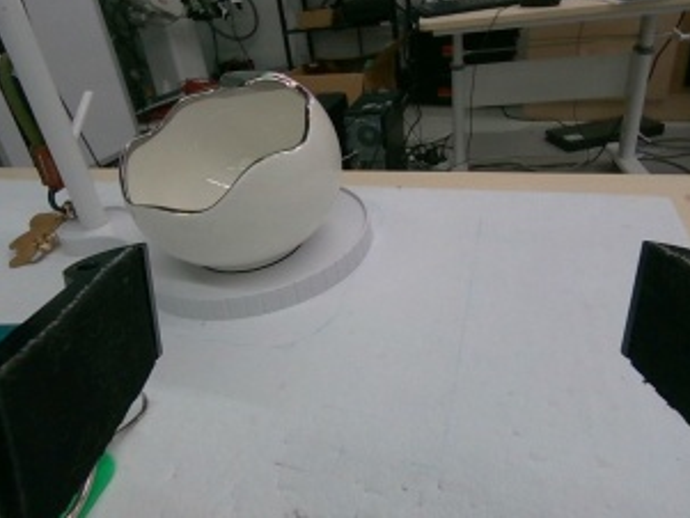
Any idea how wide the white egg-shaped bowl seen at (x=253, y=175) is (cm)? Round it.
That'd be about 12 cm.
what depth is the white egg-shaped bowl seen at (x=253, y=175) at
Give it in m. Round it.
Roughly 0.25 m.
